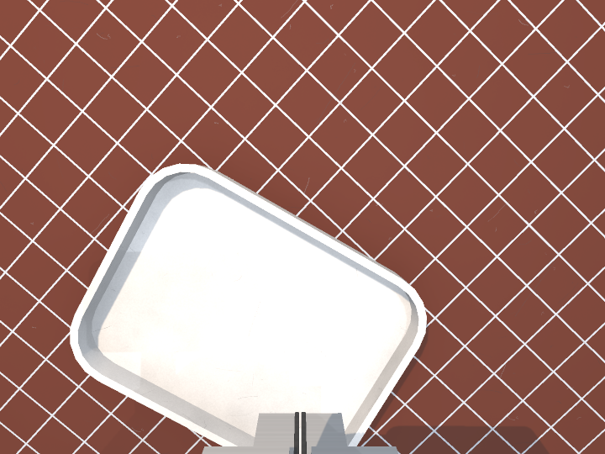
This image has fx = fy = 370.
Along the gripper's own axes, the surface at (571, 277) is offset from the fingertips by 15 centimetres to the right, 2 centimetres up and 10 centimetres forward.
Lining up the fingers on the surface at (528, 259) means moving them 12 centimetres to the right and 3 centimetres up.
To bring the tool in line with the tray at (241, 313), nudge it left.
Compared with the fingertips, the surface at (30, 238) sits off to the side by 15 centimetres to the left.
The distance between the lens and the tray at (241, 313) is 20 centimetres.
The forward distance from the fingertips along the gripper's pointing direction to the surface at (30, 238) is 10 centimetres.
